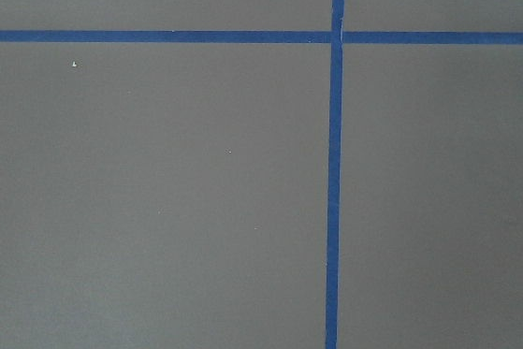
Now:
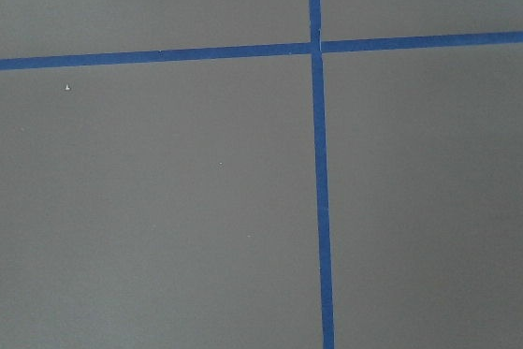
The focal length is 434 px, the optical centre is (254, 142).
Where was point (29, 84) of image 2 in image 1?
[34, 59]
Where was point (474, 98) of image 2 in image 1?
[497, 100]
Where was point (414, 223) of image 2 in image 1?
[426, 224]
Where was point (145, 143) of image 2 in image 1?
[153, 127]
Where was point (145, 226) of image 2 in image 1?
[149, 212]
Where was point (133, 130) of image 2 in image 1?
[141, 113]
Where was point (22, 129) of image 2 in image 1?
[26, 105]
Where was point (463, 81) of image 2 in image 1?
[487, 82]
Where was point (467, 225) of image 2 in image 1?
[479, 229]
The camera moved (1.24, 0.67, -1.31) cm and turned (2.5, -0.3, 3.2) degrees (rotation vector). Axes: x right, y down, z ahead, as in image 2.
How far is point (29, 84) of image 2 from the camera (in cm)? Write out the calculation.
In image 1: (34, 59)
Lens distortion: small
Without the rotation = (34, 59) rotated by (-2.5, 0.3, -3.2) degrees = (35, 91)
Disparity in y = 91 - 84 = 7 px, too small to triangulate
Depth by eye ≈ 38.6 cm
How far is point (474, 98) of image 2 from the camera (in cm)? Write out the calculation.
In image 1: (497, 100)
Lens distortion: small
Without the rotation = (497, 100) rotated by (-2.5, 0.3, -3.2) degrees = (497, 105)
Disparity in x = 497 - 474 = 23 px
Pixels from centre = 497 - 254 = 243 px
Depth = (focal length × move right - pixels from centre × move ahead) / disparity = (434 × 1.24 - 243 × (-1.31)) / 23 = (538.16 - (-318.33)) / 23 = 856.49 / 23 = 37.2 cm
